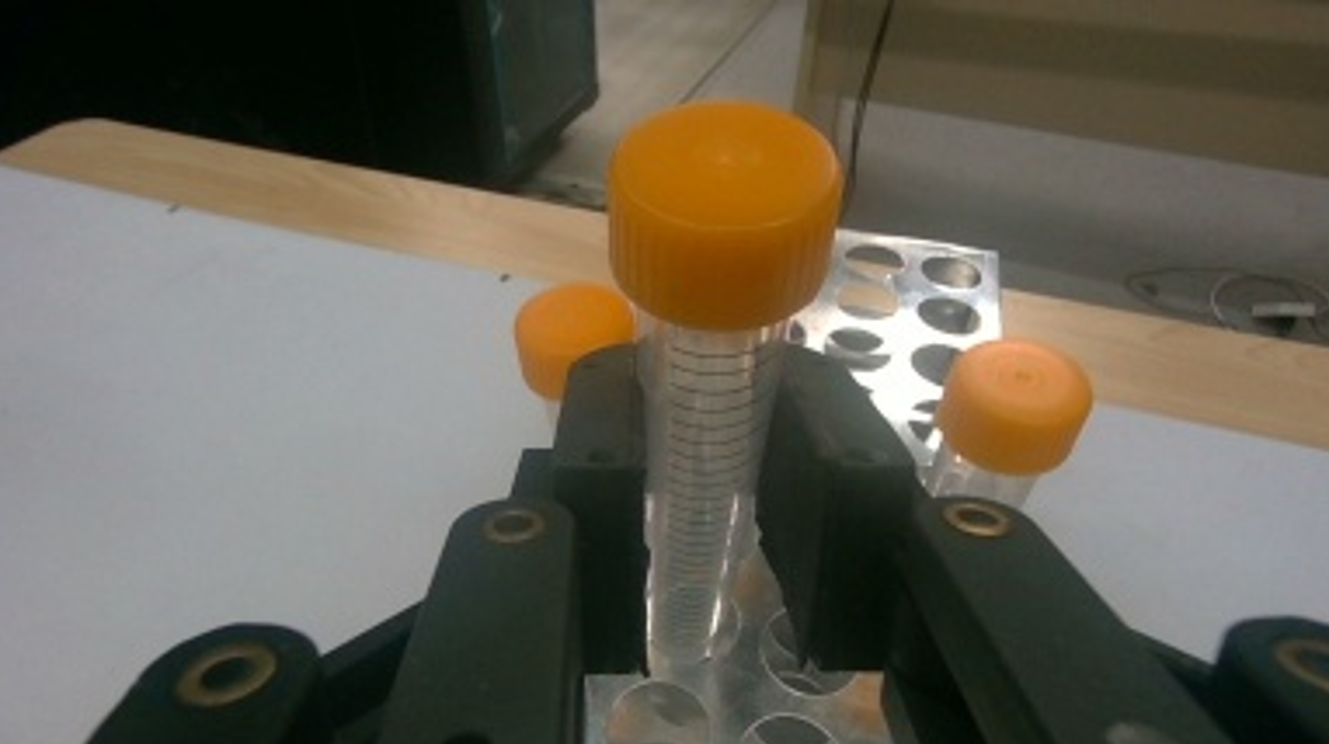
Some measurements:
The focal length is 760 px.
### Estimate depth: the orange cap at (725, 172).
From the lens, the orange cap at (725, 172) is about 5.8 cm away.

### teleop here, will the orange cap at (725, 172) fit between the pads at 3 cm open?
yes

